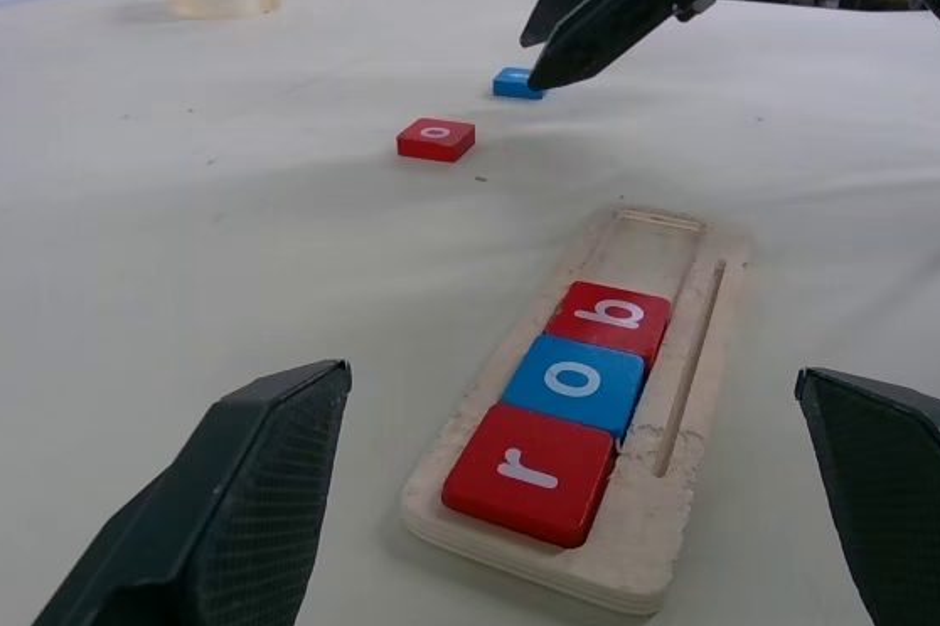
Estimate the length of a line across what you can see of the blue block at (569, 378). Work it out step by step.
Actual size ≈ 2.9 cm
Endpoints: (521, 363), (635, 400)
Size in pixels = √((635 − 521)² + (400 − 363)²) = 120 px
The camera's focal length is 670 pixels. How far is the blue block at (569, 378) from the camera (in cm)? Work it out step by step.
Depth = focal length × actual size ÷ size in pixels = 670 × 2.9 ÷ 120 = 16.2 cm
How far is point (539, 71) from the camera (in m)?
0.325
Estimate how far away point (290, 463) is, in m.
0.077
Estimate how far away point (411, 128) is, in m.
0.309
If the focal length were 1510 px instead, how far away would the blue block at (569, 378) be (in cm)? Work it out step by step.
Depth = focal length × actual size ÷ size in pixels = 1510 × 2.9 ÷ 120 = 36.5 cm
